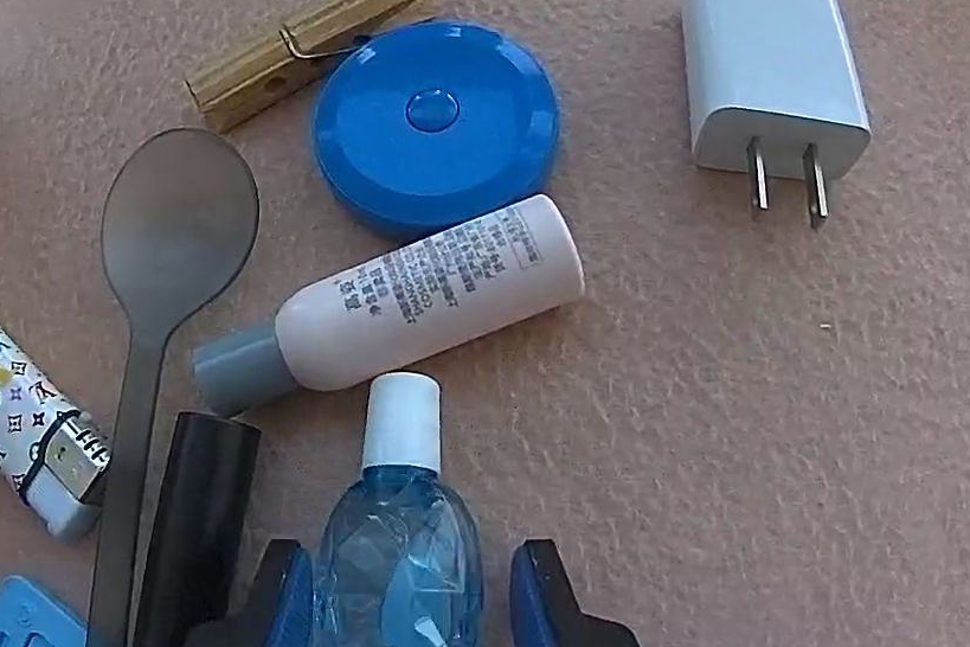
1. I'm curious how long the white tube bottle @ [487, 273] is.
About 7.1 cm.
2. In this picture, how far from the camera is the round blue lid?
Maybe 13.6 cm.
3. Planning a pinch grasp: is the white tube bottle @ [487, 273] narrower than the 4 cm finger gap?
yes
